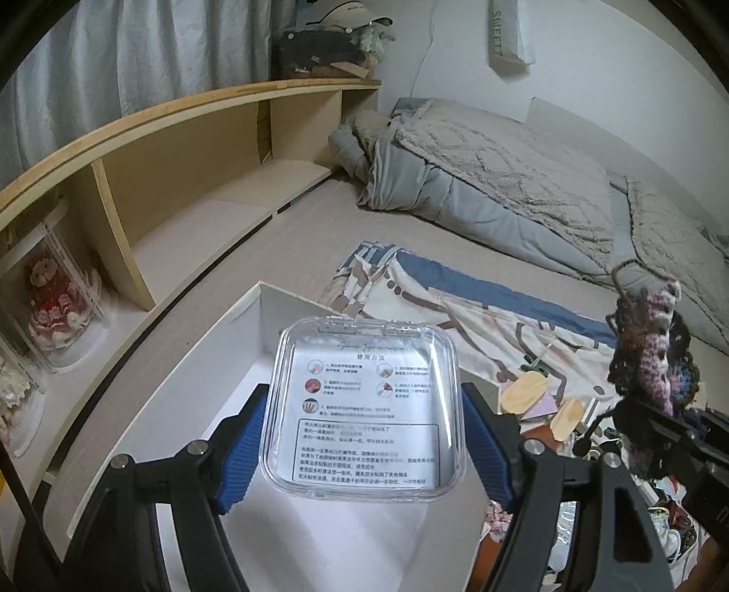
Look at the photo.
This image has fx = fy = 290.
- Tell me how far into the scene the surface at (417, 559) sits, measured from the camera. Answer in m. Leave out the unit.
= 0.176
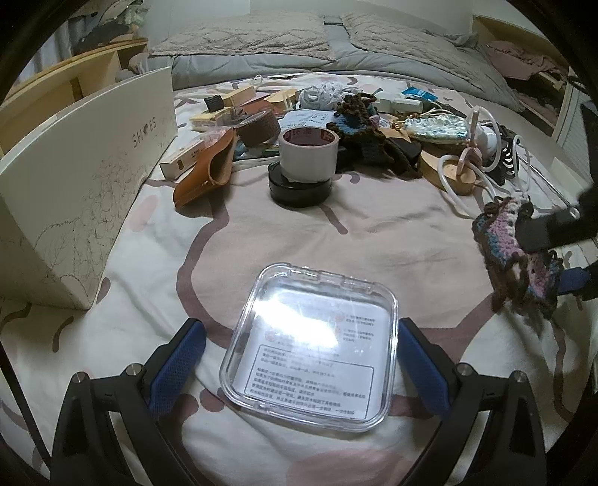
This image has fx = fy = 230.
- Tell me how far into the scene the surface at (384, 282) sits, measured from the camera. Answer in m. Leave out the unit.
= 0.120
